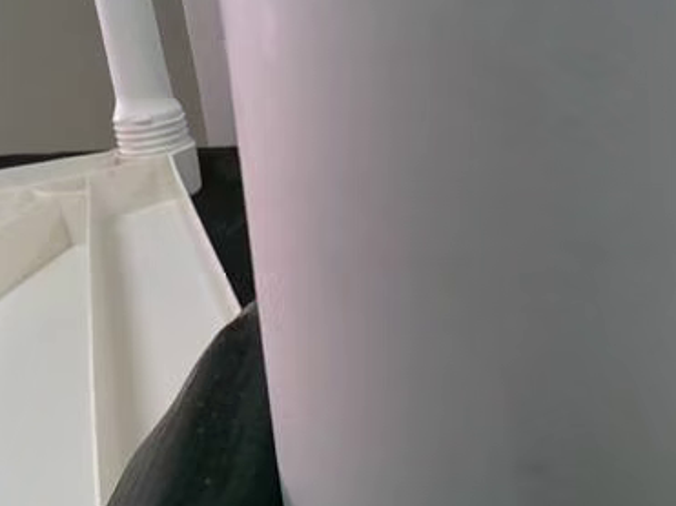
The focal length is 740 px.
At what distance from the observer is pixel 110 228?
1.402 feet

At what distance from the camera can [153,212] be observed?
1.486 ft

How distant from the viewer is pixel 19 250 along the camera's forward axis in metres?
0.401

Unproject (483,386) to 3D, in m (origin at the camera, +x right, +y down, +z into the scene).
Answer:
(0.010, 0.009, 0.051)

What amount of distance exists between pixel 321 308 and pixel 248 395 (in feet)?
0.055

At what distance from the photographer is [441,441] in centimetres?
5.2

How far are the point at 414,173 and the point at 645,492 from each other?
29 millimetres

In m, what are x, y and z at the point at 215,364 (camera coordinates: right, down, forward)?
(-0.011, 0.011, 0.071)

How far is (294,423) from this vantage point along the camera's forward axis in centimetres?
5.8

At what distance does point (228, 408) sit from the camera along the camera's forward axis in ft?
0.215

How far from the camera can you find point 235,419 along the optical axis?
0.064 metres

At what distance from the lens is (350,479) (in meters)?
0.055

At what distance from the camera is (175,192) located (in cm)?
46.1

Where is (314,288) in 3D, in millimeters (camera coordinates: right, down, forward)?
(-2, 3, 54)
